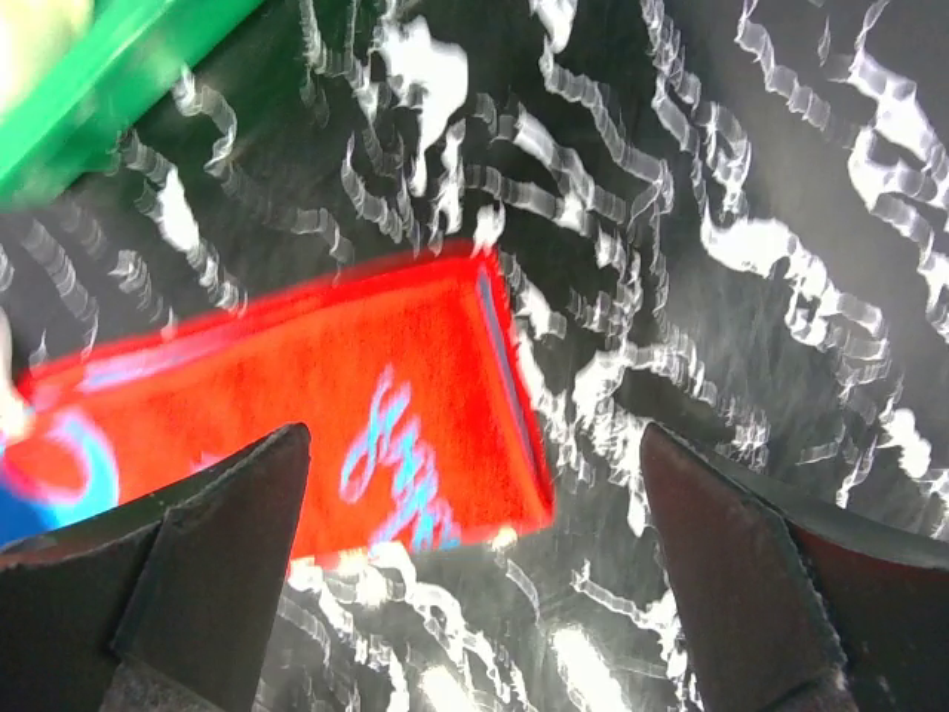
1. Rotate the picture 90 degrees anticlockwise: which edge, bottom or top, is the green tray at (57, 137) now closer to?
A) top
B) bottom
B
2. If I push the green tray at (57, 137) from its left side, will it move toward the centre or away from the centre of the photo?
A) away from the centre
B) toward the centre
B
